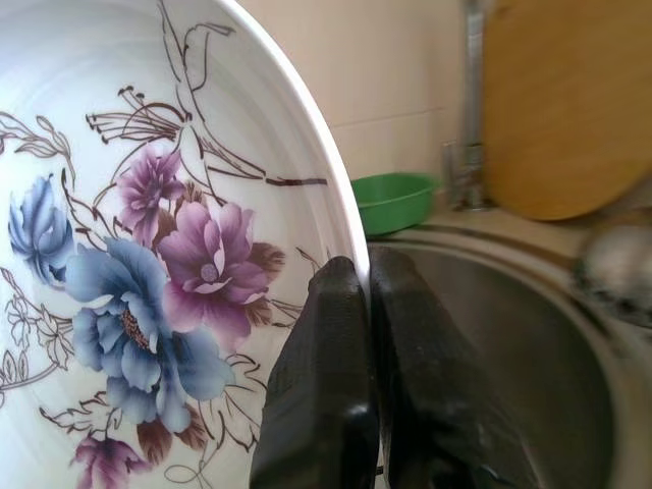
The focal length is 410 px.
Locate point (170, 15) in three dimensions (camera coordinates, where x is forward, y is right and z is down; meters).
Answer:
(0.113, -0.043, -0.062)

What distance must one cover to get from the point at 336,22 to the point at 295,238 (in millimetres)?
466

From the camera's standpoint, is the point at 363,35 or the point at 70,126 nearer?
the point at 70,126

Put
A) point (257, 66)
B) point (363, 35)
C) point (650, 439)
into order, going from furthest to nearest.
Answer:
point (363, 35), point (650, 439), point (257, 66)

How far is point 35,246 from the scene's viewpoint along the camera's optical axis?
6.06 inches

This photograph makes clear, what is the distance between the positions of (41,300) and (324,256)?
118 mm

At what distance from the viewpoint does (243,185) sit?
0.124 m

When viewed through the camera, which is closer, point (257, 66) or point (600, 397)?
point (257, 66)

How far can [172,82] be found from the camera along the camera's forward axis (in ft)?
0.411

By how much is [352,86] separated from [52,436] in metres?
0.481

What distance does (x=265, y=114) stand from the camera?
0.365 ft

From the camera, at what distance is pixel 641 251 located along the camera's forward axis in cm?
27.3

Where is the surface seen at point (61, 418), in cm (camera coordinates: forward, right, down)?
(15.7, -10.1, 6.9)

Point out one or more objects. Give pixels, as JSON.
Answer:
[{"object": "green bowl", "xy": [393, 199]}]

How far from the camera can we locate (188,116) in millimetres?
127

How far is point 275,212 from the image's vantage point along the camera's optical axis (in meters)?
0.120

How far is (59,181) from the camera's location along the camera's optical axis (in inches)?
5.84

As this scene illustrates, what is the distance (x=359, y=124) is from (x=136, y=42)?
17.38 inches
